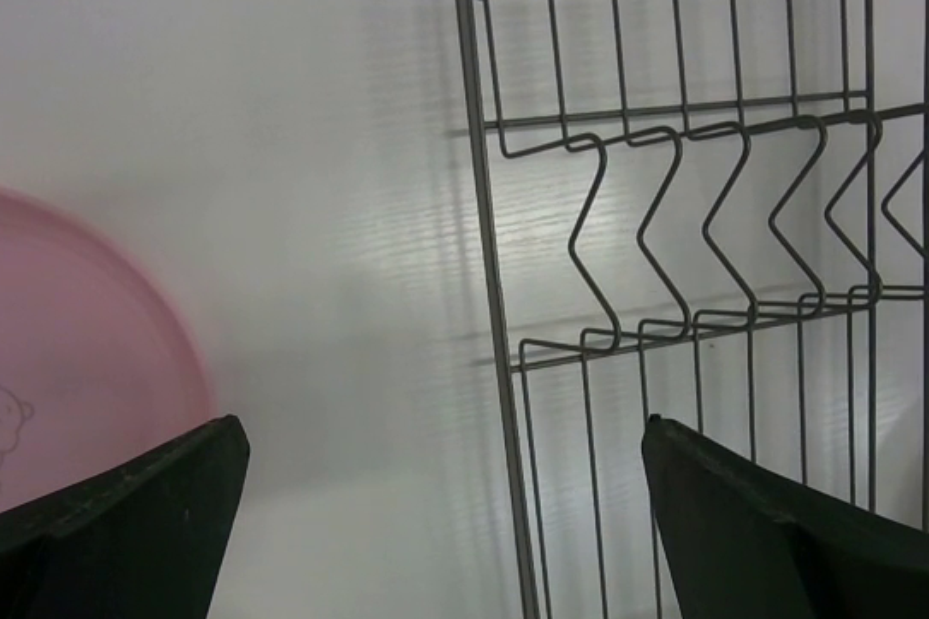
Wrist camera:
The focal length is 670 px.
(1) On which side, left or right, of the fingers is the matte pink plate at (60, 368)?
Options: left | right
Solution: left
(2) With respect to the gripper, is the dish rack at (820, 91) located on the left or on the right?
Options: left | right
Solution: right
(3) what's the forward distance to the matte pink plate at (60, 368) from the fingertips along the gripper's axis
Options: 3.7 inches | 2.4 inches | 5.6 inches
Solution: 3.7 inches
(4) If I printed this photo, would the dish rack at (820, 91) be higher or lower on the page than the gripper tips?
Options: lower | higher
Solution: higher
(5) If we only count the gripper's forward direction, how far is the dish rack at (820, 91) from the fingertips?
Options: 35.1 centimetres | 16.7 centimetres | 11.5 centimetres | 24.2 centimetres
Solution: 24.2 centimetres
